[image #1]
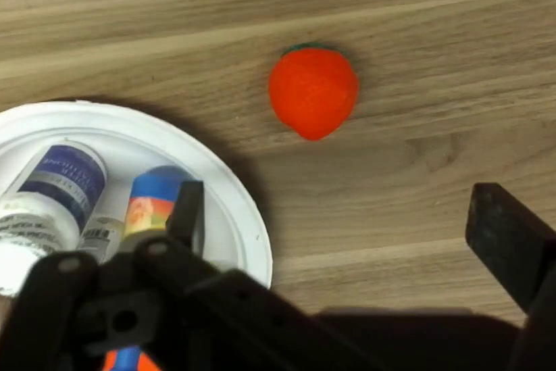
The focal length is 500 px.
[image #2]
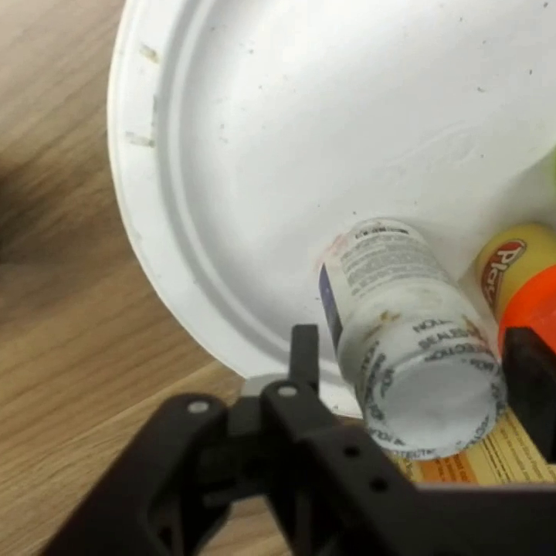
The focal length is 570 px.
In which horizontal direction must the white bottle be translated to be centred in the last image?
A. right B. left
B

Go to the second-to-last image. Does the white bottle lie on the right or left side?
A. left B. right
A

